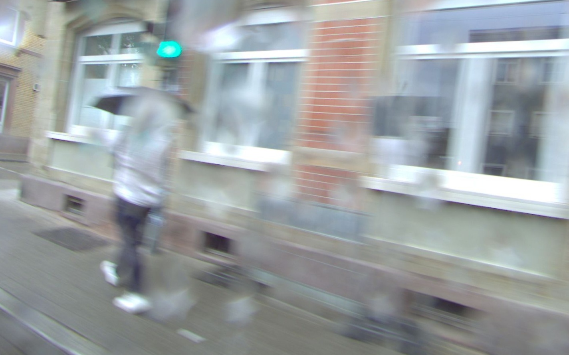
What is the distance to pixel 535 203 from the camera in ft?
9.88

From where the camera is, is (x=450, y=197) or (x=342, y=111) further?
(x=342, y=111)

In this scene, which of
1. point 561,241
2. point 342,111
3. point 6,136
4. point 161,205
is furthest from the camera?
point 6,136

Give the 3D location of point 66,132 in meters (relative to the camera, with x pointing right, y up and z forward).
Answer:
(-3.86, 0.78, 7.38)

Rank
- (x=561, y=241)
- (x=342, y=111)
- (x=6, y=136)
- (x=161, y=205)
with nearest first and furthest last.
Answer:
(x=561, y=241) < (x=161, y=205) < (x=342, y=111) < (x=6, y=136)

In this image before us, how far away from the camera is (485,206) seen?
10.6 ft

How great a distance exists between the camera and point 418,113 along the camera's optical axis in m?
6.79

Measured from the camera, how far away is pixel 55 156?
7.12m

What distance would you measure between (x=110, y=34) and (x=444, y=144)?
18.8 ft

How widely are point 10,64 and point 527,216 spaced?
22873 mm

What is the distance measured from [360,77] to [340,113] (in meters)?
0.42

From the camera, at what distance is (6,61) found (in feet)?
64.0

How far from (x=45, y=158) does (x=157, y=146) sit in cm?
468

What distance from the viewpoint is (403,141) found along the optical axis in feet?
10.5

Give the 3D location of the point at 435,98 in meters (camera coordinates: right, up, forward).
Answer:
(2.64, 1.32, 6.63)

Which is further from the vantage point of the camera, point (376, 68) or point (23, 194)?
point (23, 194)

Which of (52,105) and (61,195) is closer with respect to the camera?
(61,195)

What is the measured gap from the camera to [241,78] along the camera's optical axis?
5805 mm

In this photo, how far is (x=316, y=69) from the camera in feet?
14.1

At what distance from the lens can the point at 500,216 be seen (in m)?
3.23

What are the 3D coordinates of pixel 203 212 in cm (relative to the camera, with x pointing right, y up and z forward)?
(-103, -43, 517)

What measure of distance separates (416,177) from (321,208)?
103cm

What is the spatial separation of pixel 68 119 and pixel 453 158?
658 cm
